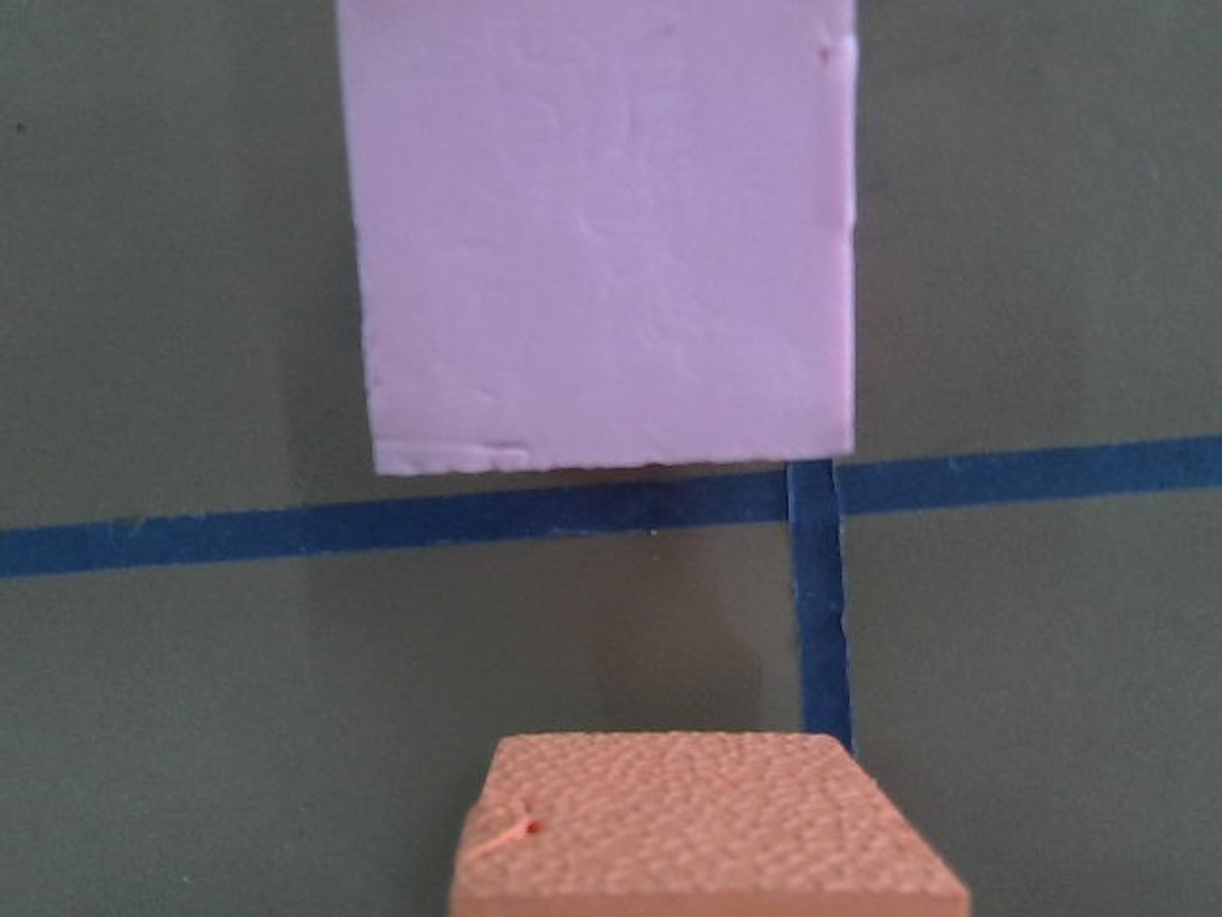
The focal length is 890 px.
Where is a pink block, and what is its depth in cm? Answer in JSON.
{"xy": [604, 186], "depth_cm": 10.8}
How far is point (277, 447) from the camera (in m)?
0.176
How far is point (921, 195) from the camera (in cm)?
16.4
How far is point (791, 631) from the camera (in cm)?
17.6
